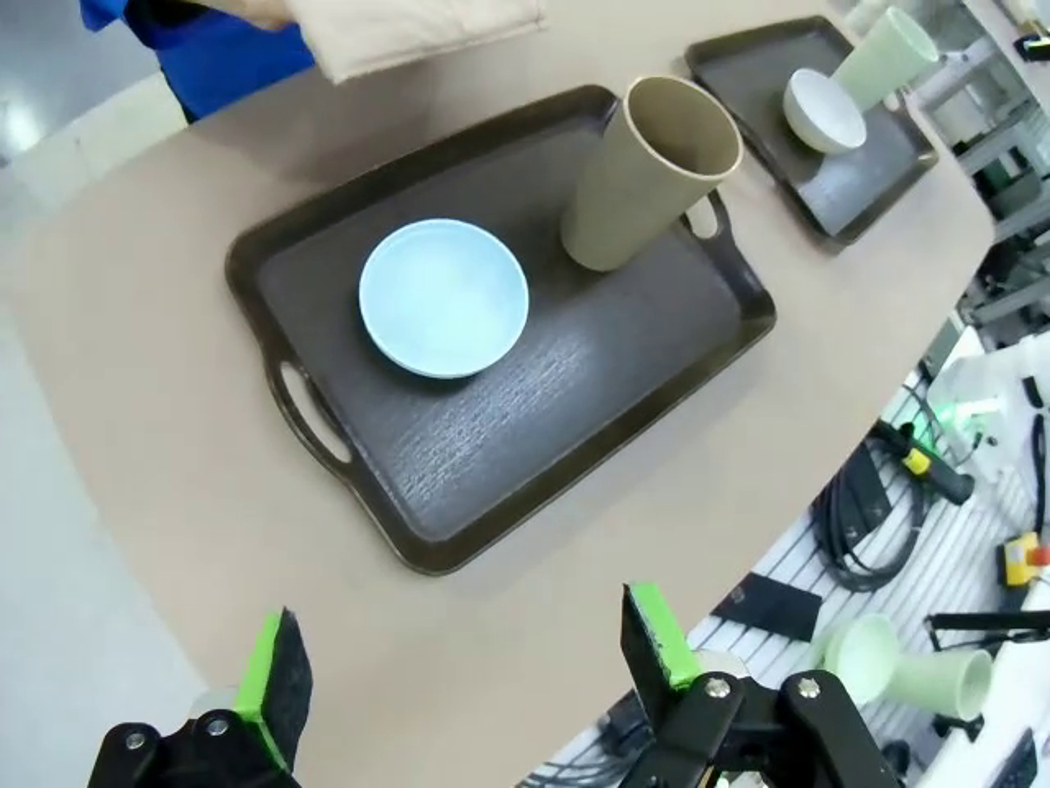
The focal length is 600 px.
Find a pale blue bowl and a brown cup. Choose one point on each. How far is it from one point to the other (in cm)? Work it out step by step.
Pale blue bowl: at (443, 297), depth ≈ 41.8 cm
Brown cup: at (648, 171), depth ≈ 34.2 cm
Gap in the image plane ≈ 14.9 cm
Depth gap = 41.8 - 34.2 = 7.6 cm
Distance = √(gap in the image plane² + depth gap²) = √(14.9² + 7.6²) = 16.7 cm
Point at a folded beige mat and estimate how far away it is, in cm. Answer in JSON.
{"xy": [420, 32], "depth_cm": 32.7}
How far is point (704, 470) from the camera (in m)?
0.477
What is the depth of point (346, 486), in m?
0.403
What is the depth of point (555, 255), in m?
0.481
